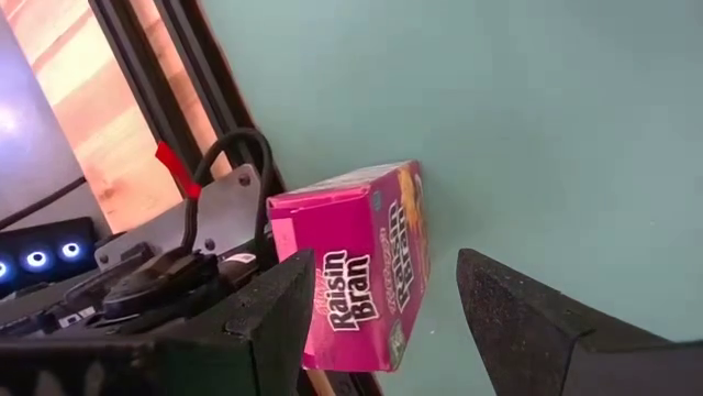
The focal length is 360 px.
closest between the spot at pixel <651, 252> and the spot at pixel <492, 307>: The spot at pixel <492, 307>
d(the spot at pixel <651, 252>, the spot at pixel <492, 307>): 18.3 centimetres
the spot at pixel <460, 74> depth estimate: 21.5 centimetres
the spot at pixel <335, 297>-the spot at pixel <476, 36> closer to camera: The spot at pixel <335, 297>
